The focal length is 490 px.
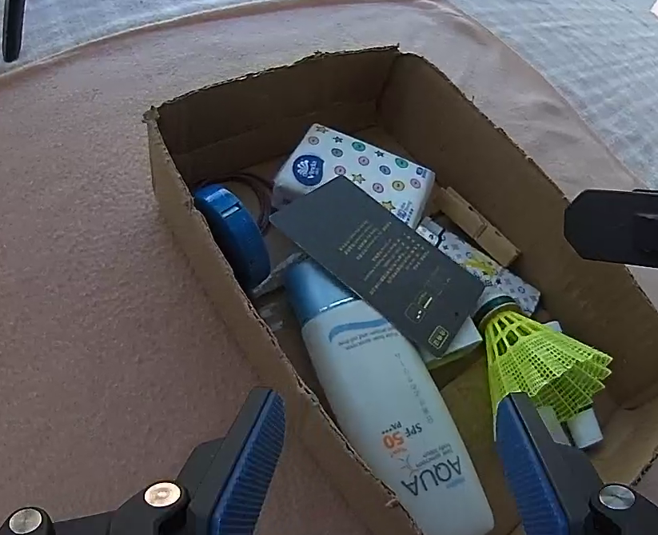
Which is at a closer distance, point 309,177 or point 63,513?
point 63,513

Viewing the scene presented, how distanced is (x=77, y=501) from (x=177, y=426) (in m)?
0.064

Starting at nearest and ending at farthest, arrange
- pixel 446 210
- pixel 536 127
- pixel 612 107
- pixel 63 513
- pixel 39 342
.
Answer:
pixel 63 513
pixel 39 342
pixel 446 210
pixel 536 127
pixel 612 107

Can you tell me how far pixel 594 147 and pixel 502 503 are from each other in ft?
1.179

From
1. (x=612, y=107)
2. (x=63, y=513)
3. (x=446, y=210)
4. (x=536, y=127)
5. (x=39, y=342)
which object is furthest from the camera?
(x=612, y=107)

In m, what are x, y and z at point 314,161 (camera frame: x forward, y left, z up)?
(0.277, 0.009, 0.060)

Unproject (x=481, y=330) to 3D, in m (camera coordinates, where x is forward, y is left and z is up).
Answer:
(0.256, -0.082, -0.034)

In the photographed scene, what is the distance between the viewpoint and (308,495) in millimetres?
219

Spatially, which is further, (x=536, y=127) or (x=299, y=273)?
(x=536, y=127)

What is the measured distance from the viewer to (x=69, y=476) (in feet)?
0.646

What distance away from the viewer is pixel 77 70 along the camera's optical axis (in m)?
0.333

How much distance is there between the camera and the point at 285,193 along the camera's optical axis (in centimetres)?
27.3

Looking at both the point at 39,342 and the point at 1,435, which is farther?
the point at 39,342

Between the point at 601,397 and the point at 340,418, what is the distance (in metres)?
0.166

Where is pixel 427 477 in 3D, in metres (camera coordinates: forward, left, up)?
(0.196, -0.040, -0.090)

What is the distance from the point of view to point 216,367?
0.243 meters

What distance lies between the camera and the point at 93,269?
254 millimetres

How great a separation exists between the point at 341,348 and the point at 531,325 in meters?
0.101

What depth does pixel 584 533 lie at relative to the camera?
0.212 ft

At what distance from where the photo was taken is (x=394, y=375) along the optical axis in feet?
0.717

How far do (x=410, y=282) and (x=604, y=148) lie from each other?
32.5cm

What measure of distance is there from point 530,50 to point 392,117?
0.964 feet

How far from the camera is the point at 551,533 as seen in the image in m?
0.069
